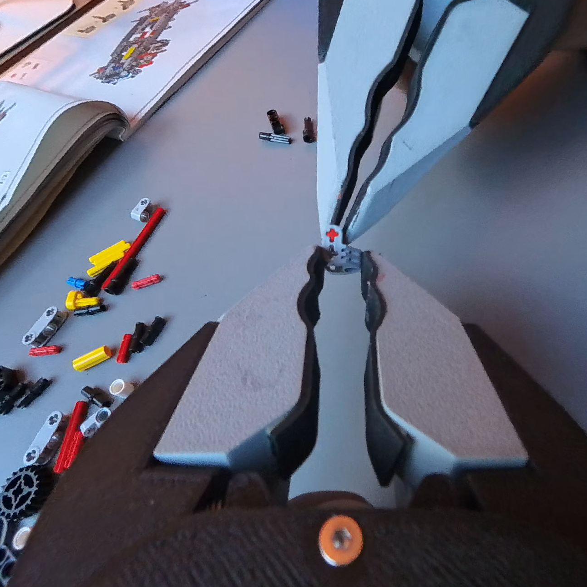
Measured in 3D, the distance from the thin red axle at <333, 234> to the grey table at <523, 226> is 12.0cm.
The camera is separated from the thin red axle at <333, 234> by 13.9cm.
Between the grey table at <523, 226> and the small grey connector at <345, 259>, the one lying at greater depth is the grey table.
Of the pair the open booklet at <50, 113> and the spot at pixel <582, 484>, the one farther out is the open booklet at <50, 113>.
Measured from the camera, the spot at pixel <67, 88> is 35.6cm away.
